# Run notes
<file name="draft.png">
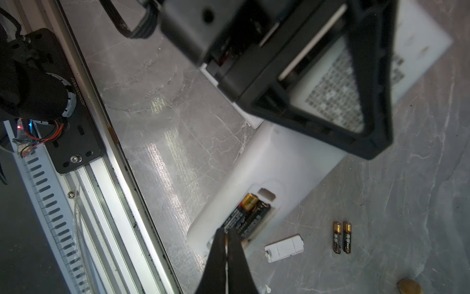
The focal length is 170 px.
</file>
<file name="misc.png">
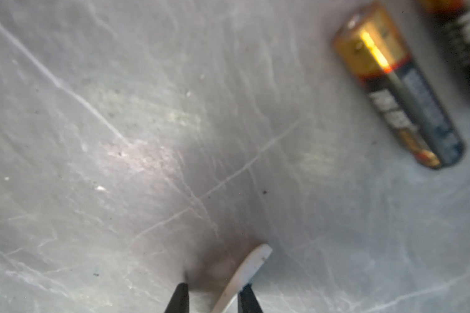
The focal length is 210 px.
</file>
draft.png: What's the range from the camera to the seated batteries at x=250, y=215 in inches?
4.3
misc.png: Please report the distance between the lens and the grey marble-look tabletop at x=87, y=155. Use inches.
2.8
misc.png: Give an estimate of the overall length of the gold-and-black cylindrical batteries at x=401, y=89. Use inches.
1.7
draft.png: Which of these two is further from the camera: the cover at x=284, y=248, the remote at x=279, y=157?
cover
